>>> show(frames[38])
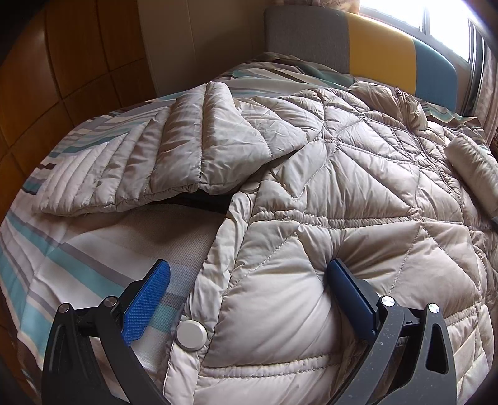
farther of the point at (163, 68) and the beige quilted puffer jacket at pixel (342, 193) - The point at (163, 68).
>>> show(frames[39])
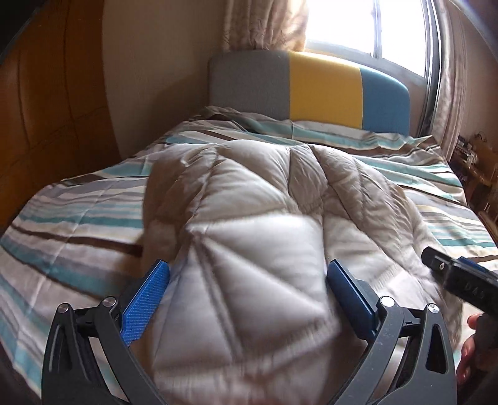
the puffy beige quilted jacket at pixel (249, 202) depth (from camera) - 12.0 centimeters.
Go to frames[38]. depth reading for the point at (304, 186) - 11.9 centimeters.
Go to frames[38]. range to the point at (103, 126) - 32.0 centimeters.
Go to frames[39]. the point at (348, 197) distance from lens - 13.6 centimeters.
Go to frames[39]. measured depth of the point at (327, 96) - 72.6 centimeters.
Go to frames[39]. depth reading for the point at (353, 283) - 7.9 centimeters.
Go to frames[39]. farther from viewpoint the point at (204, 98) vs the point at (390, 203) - The point at (204, 98).
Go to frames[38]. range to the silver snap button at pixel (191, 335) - 6.7 centimeters.
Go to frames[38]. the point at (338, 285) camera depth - 8.5 centimeters.
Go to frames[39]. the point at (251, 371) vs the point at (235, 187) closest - The point at (251, 371).
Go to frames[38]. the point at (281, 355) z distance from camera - 5.8 centimeters.
